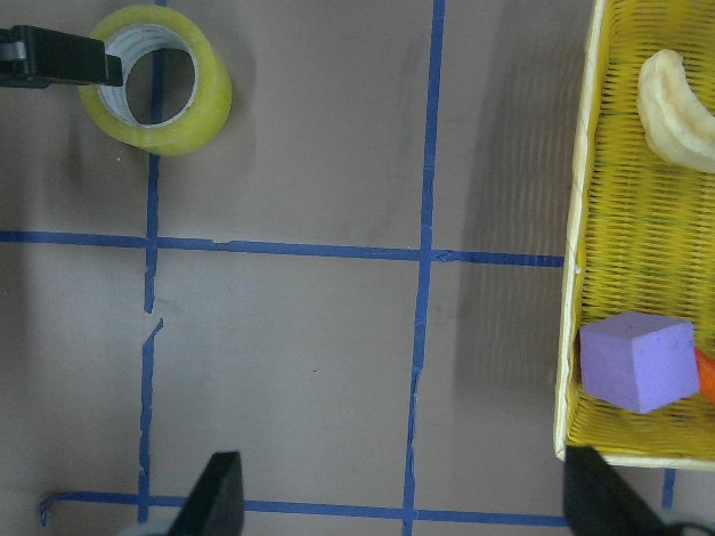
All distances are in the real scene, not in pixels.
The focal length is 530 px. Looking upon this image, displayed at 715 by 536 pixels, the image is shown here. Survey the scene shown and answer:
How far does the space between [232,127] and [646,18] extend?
0.362 metres

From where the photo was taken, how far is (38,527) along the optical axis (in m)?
0.487

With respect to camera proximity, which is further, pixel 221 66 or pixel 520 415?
pixel 520 415

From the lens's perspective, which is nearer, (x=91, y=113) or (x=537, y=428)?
(x=91, y=113)

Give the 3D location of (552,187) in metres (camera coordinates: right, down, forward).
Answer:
(0.171, -0.071, 0.464)

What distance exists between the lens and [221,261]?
471 millimetres

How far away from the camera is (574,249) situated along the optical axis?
1.298 feet

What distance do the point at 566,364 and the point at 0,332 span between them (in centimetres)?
48.9

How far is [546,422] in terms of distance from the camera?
0.475 meters

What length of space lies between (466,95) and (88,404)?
0.437 meters

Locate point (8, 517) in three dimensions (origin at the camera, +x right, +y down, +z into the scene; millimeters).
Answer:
(-324, 231, 487)

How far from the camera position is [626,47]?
1.479 feet

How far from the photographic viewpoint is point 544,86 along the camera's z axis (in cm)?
46.0

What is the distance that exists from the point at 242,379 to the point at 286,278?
0.326ft

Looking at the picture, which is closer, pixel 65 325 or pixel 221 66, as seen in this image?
pixel 221 66

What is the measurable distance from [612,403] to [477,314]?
12.8 centimetres

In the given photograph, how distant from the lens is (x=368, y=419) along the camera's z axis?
0.477m

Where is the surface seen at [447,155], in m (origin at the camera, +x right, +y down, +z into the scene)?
(0.079, -0.098, 0.464)

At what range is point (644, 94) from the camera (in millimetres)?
427

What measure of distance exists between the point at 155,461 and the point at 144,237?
0.204 metres

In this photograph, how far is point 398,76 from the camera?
46.1 centimetres
